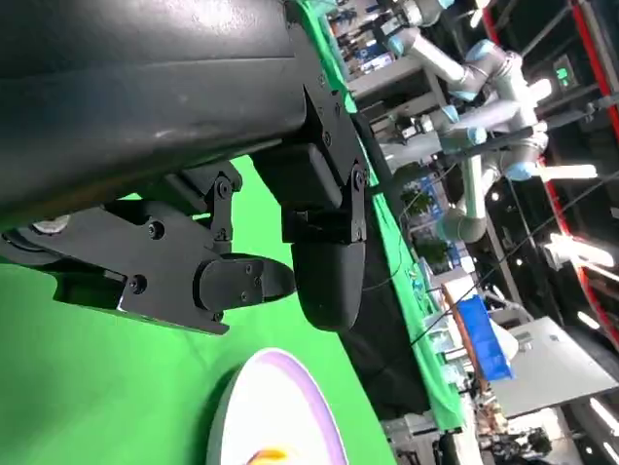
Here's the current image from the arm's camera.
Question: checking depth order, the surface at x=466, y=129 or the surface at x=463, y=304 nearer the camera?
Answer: surface at x=463, y=304

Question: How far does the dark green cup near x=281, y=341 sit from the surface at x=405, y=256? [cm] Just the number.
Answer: not in frame

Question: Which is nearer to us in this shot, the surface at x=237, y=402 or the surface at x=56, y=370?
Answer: surface at x=56, y=370

